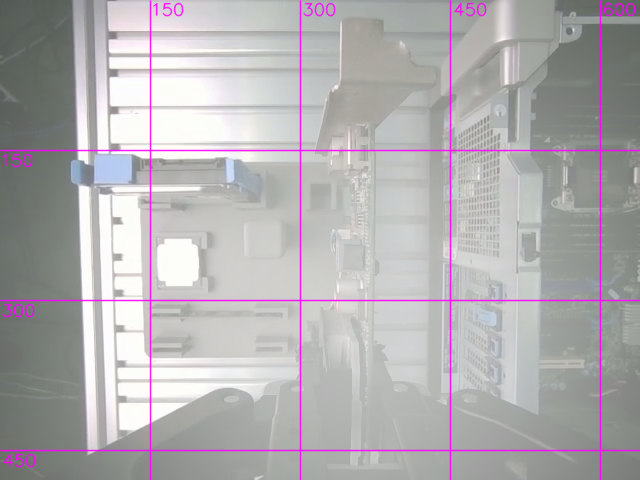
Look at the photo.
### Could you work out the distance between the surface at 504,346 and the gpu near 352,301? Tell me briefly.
Approximately 0.190 m.

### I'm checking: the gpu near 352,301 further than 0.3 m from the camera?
no

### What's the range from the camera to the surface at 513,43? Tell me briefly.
Estimated at 0.264 m.

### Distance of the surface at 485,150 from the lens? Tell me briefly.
Its depth is about 0.317 m.

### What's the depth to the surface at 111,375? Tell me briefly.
I'd estimate 0.441 m.

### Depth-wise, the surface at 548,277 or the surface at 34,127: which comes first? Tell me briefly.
The surface at 548,277, it seems.

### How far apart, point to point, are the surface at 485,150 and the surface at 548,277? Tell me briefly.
About 0.186 m, straight-line.

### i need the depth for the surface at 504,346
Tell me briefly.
The camera is 0.285 m from the surface at 504,346.

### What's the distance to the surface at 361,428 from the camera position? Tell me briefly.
Depth: 0.123 m.

